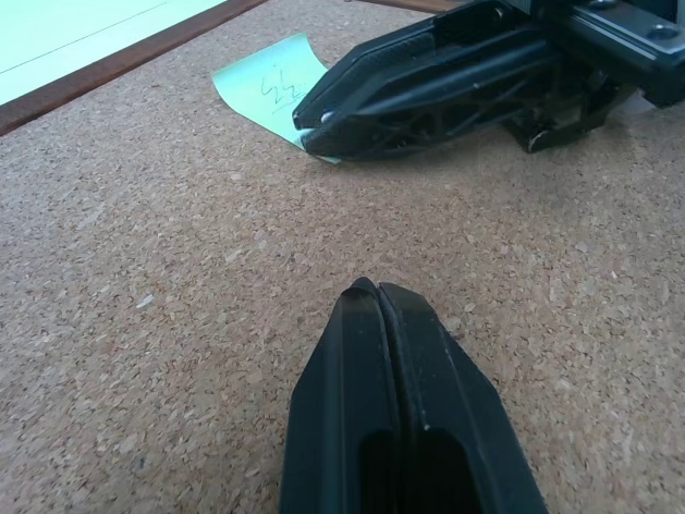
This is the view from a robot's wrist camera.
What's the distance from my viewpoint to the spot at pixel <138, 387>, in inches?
3.6 inches
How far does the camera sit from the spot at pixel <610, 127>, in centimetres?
15.8 centimetres
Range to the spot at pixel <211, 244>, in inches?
4.7 inches
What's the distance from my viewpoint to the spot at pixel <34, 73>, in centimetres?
22.5 centimetres
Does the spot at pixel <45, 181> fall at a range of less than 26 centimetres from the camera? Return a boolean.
true
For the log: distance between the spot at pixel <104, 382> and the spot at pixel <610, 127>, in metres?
0.182 metres
